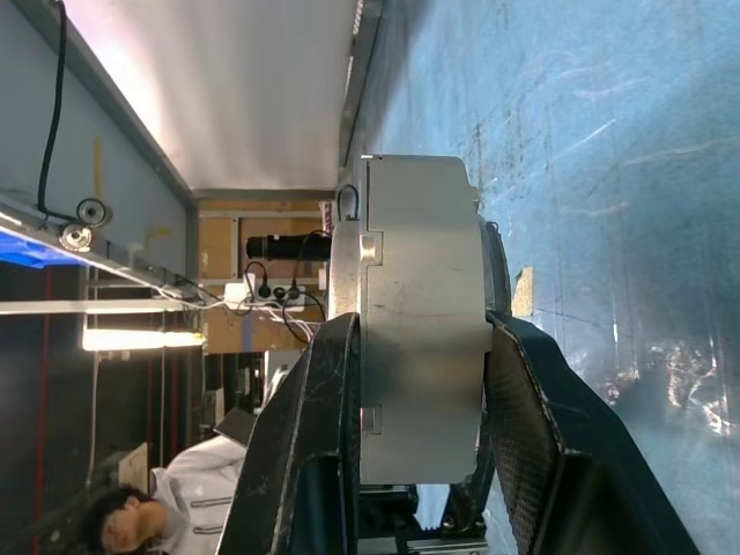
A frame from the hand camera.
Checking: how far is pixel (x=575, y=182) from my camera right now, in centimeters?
18.3

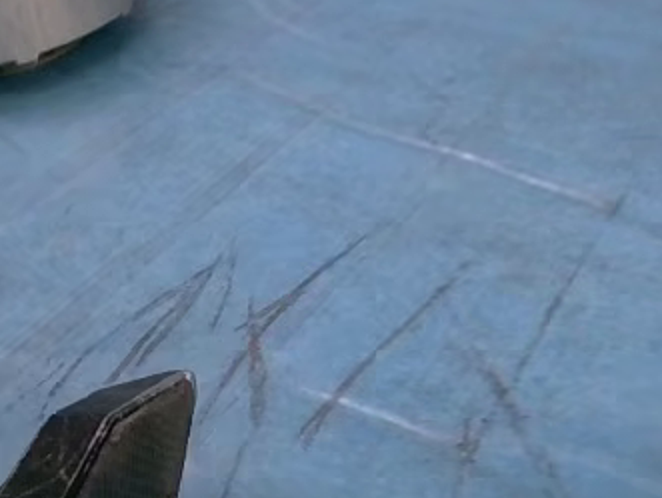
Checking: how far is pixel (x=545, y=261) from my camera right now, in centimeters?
15.1

